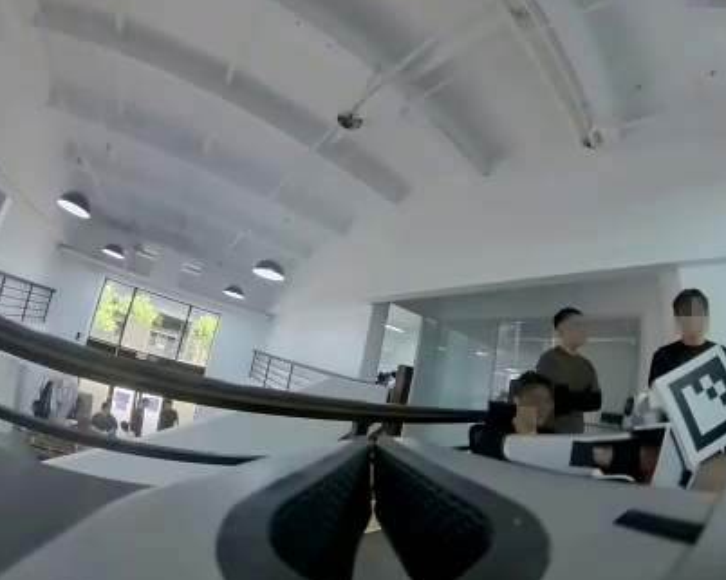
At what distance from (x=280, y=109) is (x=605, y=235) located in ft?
11.849

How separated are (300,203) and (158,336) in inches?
185.96

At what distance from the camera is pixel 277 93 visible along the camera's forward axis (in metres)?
2.708

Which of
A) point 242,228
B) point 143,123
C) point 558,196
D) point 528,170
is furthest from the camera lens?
point 242,228

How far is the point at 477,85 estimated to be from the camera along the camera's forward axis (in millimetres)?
2099

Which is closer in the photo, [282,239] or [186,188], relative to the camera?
[186,188]

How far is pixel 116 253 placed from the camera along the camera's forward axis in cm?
473.0

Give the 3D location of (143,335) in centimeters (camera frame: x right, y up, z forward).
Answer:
(-524.8, -102.2, 543.3)

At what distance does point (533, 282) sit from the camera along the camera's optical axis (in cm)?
219.9

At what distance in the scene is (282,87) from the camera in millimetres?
2626

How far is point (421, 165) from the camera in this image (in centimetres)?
336.2

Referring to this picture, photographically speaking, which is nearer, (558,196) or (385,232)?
(558,196)

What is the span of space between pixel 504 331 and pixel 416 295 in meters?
2.027

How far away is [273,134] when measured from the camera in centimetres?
327.1

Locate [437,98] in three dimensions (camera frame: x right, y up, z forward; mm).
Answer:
(729, 1907, 2345)

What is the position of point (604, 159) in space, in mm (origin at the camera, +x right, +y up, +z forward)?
(2125, 1189, 1813)

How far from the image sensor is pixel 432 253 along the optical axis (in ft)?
10.430

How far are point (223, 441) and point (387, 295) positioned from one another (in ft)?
8.576

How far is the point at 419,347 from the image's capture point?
4.777 meters

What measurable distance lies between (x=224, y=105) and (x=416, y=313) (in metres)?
4.357

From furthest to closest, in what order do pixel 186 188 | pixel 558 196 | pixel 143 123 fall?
pixel 186 188, pixel 143 123, pixel 558 196

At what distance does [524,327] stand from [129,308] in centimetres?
835.0

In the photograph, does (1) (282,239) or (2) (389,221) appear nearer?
(2) (389,221)
